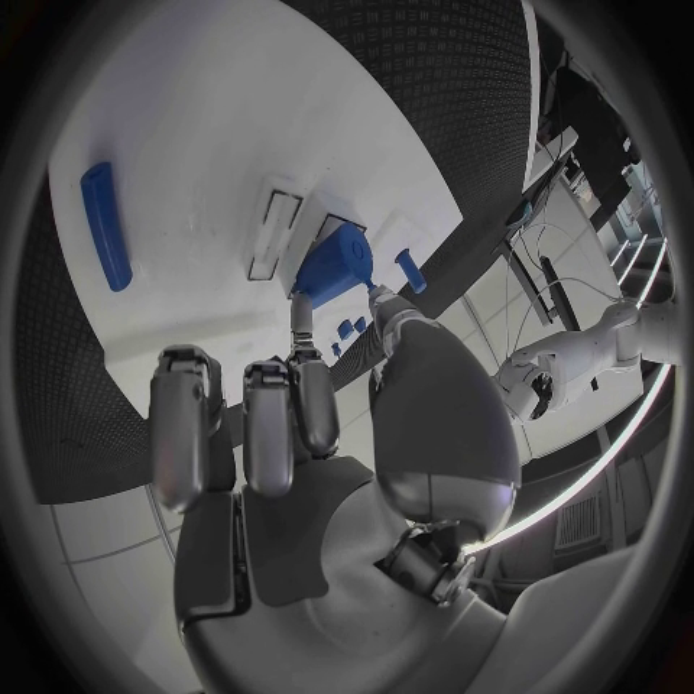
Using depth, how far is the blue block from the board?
Roughly 40mm.
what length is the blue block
That's around 54mm.
